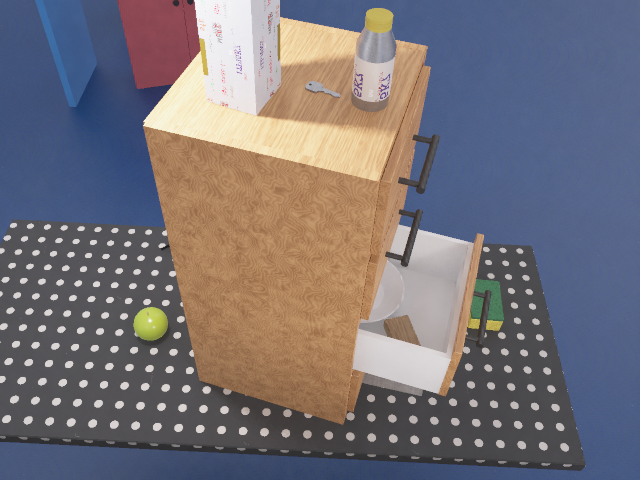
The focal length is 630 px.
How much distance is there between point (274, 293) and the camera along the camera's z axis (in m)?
0.890

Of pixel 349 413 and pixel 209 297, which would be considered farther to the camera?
pixel 349 413

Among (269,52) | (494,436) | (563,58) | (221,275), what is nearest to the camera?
(269,52)

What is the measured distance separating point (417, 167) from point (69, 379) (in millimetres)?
1800

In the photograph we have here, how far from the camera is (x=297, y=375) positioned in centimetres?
104.3

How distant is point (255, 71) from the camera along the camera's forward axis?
0.700 m

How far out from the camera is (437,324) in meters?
1.079

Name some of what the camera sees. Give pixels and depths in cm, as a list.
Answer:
- bottle [374, 62]: 70.5 cm
- key [319, 88]: 77.9 cm

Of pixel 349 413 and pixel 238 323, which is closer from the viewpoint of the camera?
pixel 238 323

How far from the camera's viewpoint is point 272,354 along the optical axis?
1018 millimetres

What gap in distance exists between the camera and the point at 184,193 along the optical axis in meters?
0.789

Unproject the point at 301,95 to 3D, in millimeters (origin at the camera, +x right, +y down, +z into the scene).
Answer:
(-23, -178, 773)

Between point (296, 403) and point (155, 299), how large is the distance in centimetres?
38.2

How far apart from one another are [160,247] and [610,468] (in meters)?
1.416

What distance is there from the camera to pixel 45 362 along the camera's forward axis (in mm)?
1186

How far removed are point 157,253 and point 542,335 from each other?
82.8cm

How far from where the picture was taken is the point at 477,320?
4.093 feet

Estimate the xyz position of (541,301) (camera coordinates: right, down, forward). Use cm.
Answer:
(46.7, 13.0, 132.3)
